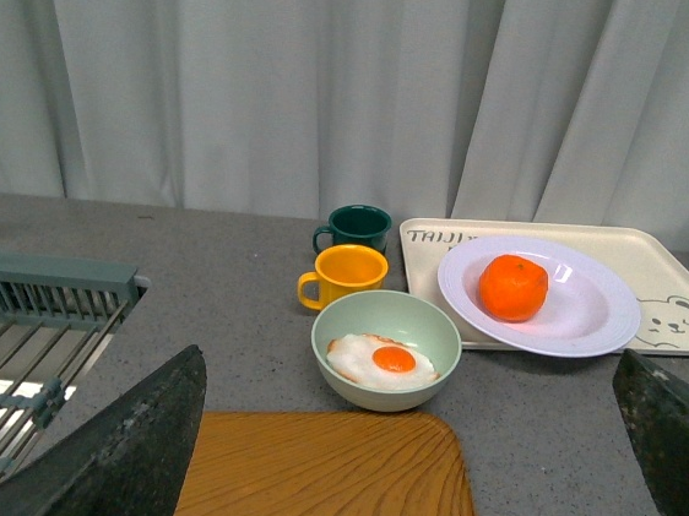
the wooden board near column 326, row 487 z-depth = 14.0 inches
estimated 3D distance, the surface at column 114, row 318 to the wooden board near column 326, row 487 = 14.5 inches
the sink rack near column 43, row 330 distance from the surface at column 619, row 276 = 29.5 inches
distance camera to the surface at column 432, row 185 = 27.3 inches
